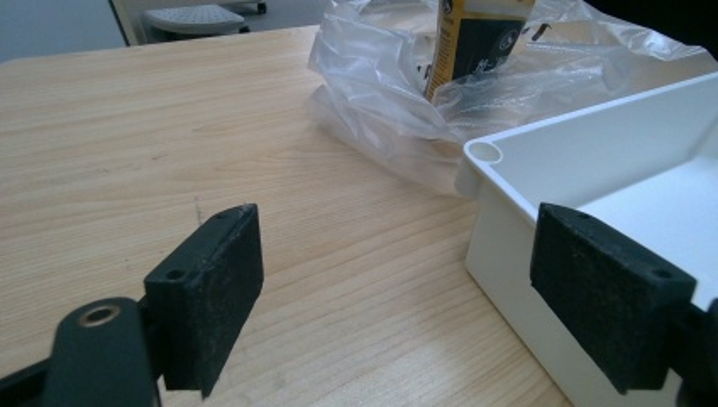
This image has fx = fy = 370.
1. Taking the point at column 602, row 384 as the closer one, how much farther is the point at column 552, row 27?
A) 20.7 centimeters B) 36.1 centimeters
A
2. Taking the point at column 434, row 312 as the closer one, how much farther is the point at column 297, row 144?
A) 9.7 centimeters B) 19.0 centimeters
A
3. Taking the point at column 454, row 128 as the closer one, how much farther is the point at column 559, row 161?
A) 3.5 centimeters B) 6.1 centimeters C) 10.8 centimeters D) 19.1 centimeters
A
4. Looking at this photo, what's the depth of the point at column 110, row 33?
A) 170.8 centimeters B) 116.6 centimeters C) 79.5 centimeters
B
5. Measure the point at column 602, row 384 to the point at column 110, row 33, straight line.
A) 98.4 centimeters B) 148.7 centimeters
B
